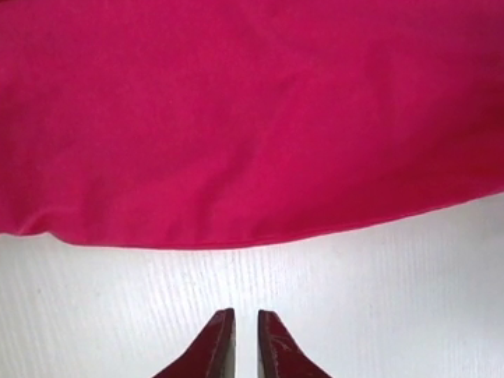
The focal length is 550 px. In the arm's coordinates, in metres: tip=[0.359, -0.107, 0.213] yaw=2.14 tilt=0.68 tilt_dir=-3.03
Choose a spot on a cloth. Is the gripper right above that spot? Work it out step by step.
Cloth: pixel (152, 81)
Where the gripper would land: (113, 210)
Error right in the image ~ 0.024 m
Error up in the image ~ 0.070 m
Image right, in the arm's axes = (cos(yaw), sin(yaw)) = (cos(2.14), sin(2.14)) = (-0.539, 0.842)
Image up, in the arm's axes = (-sin(yaw), cos(yaw)) = (-0.842, -0.539)
Move = error right * image right + error up * image up = 0.024 * (-0.539, 0.842) + 0.070 * (-0.842, -0.539) = (-0.072, -0.018) m
Goal = tip + move = (0.359, -0.107) + (-0.072, -0.018) = (0.287, -0.125) m
Distance to move = sqrt((-0.072)**2 + (-0.018)**2) = 0.074 m
Lined up (within 0.02 m)? 0.074 >= 0.02, so no
